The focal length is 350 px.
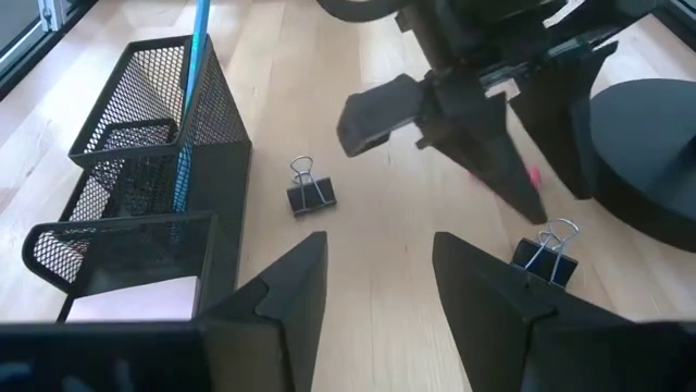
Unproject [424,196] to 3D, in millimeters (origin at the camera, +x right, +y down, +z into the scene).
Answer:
(57, 2, 258)

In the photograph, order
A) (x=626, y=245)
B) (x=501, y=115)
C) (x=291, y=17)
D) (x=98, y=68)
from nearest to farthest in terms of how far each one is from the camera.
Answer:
(x=501, y=115)
(x=626, y=245)
(x=98, y=68)
(x=291, y=17)

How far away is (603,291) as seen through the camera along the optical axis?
0.681 feet

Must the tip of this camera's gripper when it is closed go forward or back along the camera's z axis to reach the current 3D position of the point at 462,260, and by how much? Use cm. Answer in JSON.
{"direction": "back", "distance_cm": 2.4}

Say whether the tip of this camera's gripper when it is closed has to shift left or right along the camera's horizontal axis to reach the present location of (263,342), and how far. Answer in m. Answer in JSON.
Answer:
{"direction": "left", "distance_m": 0.023}

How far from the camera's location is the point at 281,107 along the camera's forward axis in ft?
1.08

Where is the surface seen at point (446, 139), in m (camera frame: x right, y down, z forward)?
(0.053, -0.029, 0.188)

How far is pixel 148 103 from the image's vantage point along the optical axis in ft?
0.77

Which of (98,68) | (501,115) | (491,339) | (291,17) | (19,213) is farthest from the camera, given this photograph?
(291,17)

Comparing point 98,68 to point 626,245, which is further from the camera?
point 98,68

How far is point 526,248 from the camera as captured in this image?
221 millimetres

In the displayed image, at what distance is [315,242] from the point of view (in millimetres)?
95

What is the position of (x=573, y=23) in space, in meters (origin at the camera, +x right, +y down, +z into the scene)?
(0.121, -0.091, 0.185)

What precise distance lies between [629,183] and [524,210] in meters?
0.09

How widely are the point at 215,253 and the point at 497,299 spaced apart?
0.15 meters

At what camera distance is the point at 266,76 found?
0.36 metres

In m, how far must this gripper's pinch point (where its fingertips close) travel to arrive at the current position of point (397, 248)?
0.13

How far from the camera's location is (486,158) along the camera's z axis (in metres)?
0.18

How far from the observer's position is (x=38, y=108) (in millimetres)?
344

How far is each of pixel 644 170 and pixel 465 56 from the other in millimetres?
161

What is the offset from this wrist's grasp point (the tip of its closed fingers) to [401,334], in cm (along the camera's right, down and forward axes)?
(2.0, 6.0, 8.8)

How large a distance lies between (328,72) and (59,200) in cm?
26.0

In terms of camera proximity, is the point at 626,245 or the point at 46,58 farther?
the point at 46,58

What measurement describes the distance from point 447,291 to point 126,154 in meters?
0.15

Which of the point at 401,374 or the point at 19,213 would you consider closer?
the point at 401,374

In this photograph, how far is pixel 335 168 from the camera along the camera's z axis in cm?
27.9

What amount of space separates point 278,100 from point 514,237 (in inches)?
9.34
